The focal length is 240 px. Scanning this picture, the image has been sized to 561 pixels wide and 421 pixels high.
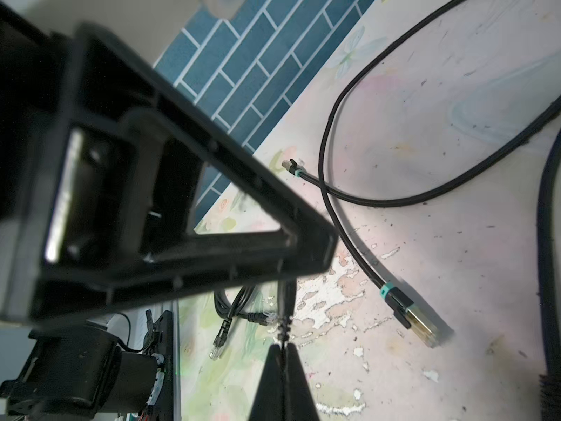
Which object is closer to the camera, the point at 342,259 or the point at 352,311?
the point at 352,311

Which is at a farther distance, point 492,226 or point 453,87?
point 453,87

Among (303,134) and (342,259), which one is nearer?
(342,259)

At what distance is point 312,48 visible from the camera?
1.651 feet

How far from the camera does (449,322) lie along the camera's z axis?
15.0 cm

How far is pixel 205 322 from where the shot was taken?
1.060 ft

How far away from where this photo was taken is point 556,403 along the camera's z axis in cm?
10.2

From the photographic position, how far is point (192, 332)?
333 millimetres

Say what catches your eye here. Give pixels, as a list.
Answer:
- thin plug [284, 323]

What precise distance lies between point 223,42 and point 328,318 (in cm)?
46.6

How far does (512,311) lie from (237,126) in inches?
19.54

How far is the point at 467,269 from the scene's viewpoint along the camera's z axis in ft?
0.517

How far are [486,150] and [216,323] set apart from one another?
12.91 inches

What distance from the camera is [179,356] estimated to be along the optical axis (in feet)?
1.077

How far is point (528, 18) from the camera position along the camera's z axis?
21.9 cm

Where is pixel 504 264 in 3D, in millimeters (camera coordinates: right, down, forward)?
(139, 32, 147)

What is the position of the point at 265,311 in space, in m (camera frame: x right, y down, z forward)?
(-0.017, 0.106, 0.258)
